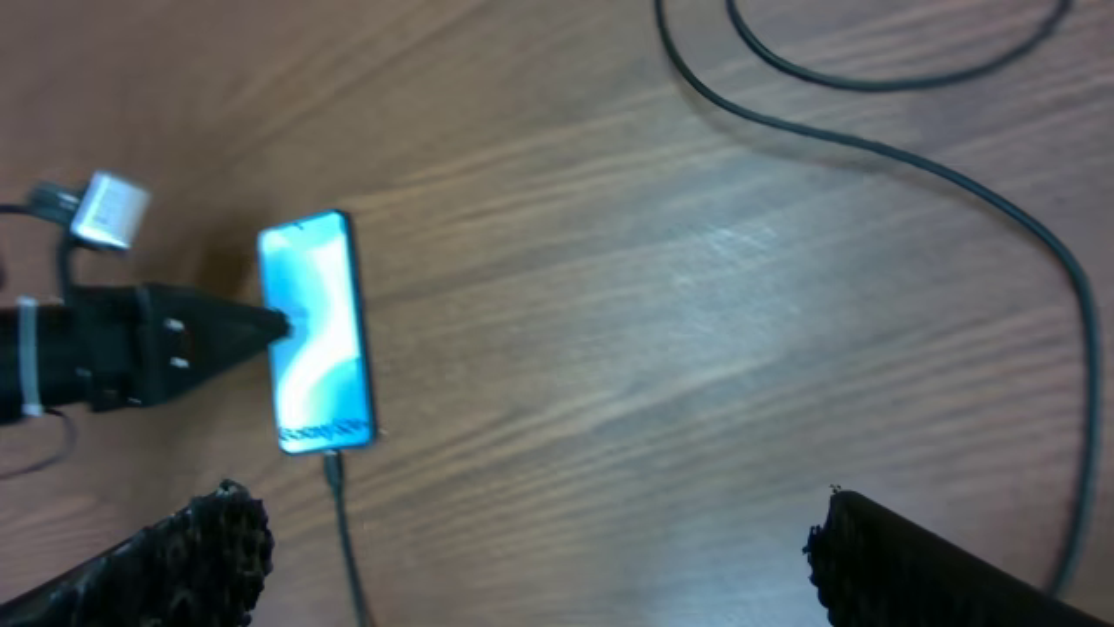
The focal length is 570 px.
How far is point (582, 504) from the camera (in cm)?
32.6
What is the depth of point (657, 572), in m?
0.311
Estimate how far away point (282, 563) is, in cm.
38.7
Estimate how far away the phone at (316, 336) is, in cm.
38.7
